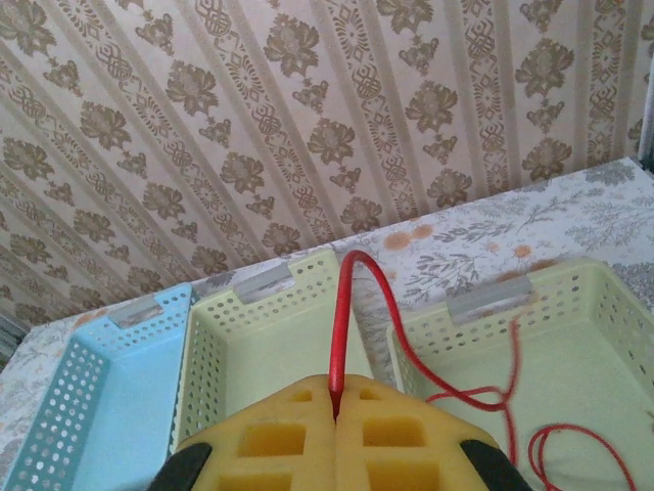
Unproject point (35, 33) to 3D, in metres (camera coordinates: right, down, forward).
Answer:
(-0.347, -0.249, 0.465)

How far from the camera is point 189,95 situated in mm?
514

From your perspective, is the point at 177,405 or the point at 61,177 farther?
the point at 61,177

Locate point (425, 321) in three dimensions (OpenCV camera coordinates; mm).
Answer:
(95, 76, 395)

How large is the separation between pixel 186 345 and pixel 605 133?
62.5 centimetres

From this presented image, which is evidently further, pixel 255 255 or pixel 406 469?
pixel 255 255

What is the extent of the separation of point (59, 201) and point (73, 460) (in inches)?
14.89

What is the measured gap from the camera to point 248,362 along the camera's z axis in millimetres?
532

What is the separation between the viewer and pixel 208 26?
46.1 centimetres

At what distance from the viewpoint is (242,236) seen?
671 millimetres

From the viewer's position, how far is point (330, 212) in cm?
63.8

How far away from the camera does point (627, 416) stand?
33.8 cm

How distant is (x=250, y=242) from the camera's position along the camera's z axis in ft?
2.234

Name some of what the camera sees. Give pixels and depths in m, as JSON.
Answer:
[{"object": "end basket", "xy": [572, 307], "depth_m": 0.397}]

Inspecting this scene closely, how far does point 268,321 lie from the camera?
0.566m

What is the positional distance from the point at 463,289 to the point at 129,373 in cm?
50.3

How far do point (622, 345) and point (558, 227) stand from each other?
0.189 meters

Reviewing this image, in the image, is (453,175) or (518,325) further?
(453,175)
